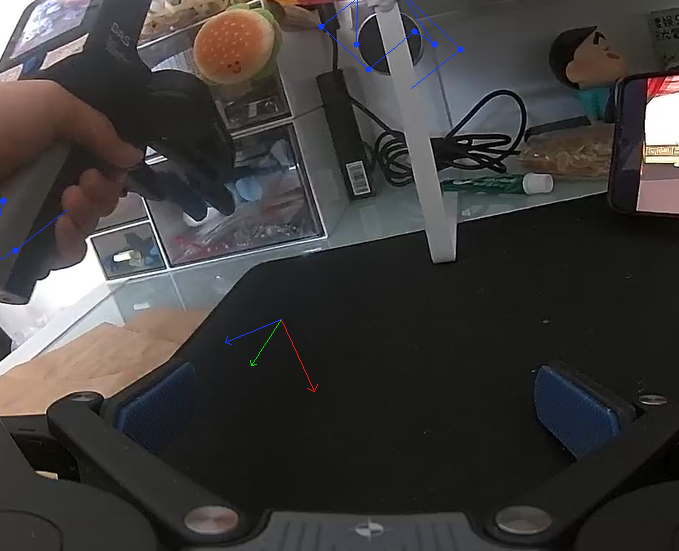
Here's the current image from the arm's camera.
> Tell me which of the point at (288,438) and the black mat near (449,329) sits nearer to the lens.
the point at (288,438)
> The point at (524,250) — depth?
approx. 26.4 centimeters
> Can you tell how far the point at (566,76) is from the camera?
approx. 39.5 centimeters
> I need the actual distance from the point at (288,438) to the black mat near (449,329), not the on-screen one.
approx. 8.1 centimeters
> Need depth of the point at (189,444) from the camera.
approx. 18.9 centimeters
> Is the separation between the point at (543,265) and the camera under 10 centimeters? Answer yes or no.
no
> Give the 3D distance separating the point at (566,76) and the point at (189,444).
approx. 39.8 centimeters
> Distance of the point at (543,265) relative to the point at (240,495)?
approx. 17.0 centimeters
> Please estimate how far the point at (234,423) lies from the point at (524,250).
approx. 16.8 centimeters
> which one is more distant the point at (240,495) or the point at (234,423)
the point at (234,423)
